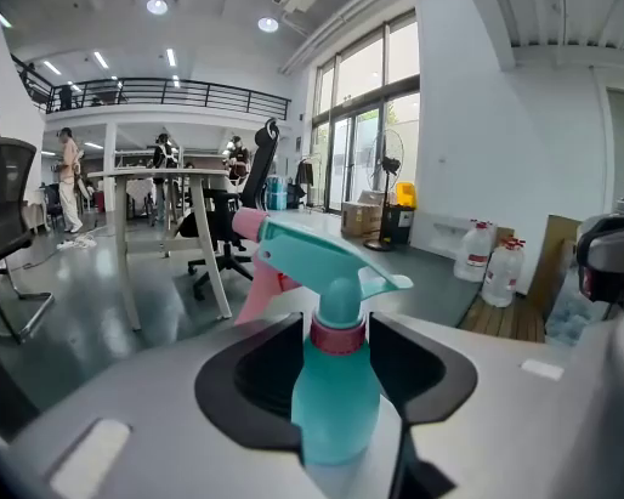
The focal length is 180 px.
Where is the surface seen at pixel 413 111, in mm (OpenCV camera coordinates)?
(1626, -2262, 2223)

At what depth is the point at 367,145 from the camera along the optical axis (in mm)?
3191

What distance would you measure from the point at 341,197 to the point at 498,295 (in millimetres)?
3470

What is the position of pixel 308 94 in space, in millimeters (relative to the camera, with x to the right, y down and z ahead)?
(-191, -4266, 4046)

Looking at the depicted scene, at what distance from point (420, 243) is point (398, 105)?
2464 millimetres

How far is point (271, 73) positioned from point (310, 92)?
5.532 ft

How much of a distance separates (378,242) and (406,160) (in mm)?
1528

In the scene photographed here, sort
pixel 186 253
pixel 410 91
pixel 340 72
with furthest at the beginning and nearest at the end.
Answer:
pixel 340 72, pixel 410 91, pixel 186 253

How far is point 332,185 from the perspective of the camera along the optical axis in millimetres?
4272

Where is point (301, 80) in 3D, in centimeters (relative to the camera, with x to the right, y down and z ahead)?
(-44.5, -495.9, 415.2)

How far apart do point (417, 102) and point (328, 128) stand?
7.667ft

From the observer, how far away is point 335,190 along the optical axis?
4.189 meters

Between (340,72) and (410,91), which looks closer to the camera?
(410,91)

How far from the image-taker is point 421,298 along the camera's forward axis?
1204mm

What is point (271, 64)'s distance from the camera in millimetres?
4059

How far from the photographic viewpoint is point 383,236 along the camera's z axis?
243.3cm

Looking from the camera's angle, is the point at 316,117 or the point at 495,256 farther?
the point at 316,117

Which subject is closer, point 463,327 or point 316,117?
point 463,327

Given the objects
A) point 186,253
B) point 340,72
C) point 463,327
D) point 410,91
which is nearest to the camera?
point 463,327

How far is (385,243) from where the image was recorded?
2.326m

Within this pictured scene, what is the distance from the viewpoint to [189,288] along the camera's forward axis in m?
1.146

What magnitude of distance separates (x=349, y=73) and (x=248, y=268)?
4779 mm

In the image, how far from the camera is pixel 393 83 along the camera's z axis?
2245 millimetres
